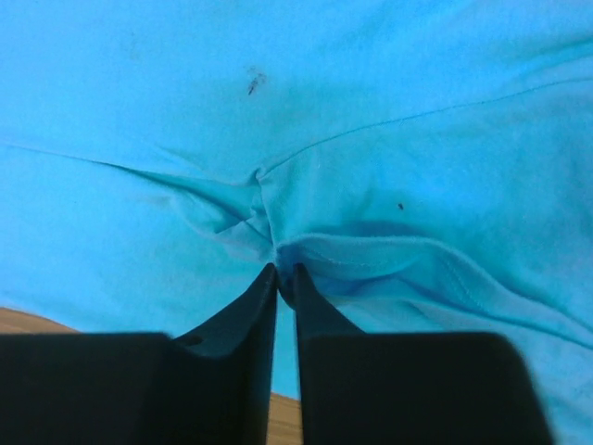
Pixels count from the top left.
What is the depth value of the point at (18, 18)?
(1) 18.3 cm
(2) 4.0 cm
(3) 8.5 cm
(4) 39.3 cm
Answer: (1)
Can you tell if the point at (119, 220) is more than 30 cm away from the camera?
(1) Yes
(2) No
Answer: (2)
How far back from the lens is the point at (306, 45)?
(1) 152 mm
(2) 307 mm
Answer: (1)
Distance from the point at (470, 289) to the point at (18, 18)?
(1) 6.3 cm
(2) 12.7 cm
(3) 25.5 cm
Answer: (3)
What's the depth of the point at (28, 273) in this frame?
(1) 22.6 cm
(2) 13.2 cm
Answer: (1)
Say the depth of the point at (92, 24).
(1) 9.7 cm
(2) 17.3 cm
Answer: (2)
